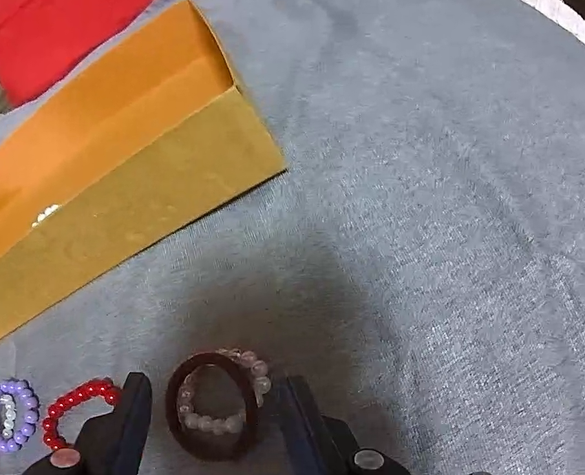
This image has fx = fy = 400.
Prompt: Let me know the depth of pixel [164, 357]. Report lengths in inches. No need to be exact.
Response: 8 in

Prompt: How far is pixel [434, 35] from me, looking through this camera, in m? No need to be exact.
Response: 0.25 m

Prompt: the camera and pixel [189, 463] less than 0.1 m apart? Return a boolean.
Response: false

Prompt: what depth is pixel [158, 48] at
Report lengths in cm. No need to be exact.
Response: 32 cm

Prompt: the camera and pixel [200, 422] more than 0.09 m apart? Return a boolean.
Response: true

